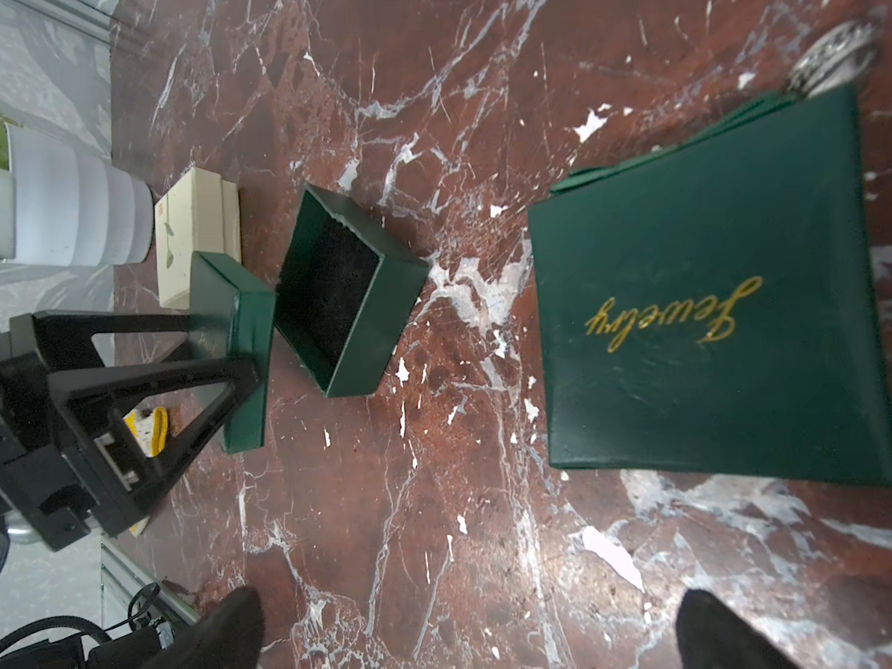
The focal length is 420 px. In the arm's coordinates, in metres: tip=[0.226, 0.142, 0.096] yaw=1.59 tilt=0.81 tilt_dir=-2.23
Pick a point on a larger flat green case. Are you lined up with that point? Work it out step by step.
Larger flat green case: pixel (712, 313)
Where the gripper would land if it went straight down: (612, 506)
Error right in the image ≈ 0.040 m
Error up in the image ≈ 0.063 m
Image right, in the arm's axes = (cos(yaw), sin(yaw)) = (cos(1.59), sin(1.59)) = (-0.019, 1.000)
Image up, in the arm's axes = (-sin(yaw), cos(yaw)) = (-1.000, -0.019)
Move = error right × image right + error up × image up = 0.040 × (-0.019, 1.000) + 0.063 × (-1.000, -0.019) = (-0.064, 0.039) m
New position = tip + move = (0.226, 0.142) + (-0.064, 0.039) = (0.162, 0.181) m
Length of the move = √((-0.064)² + 0.039²) = 0.075 m
Lined up (within 0.02 m)? 0.075 ≥ 0.02, so no
